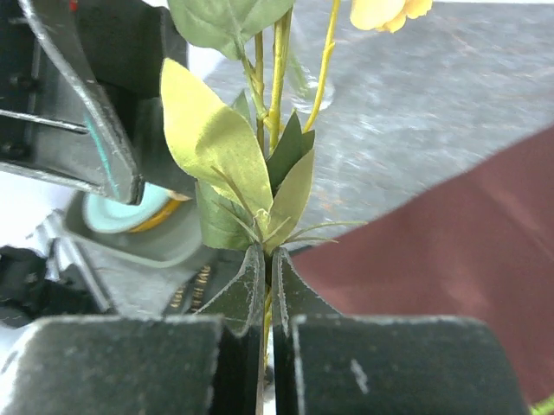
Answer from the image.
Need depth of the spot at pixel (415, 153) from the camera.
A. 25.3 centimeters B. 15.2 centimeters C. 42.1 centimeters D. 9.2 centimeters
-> C.
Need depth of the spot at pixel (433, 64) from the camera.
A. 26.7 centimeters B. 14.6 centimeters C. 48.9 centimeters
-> C.
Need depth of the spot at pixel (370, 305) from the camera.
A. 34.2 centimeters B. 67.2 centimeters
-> A.
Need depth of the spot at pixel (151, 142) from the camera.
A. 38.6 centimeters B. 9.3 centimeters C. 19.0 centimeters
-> C.
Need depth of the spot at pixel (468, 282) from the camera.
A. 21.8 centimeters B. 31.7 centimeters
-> B.
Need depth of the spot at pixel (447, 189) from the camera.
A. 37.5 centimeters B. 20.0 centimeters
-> A.
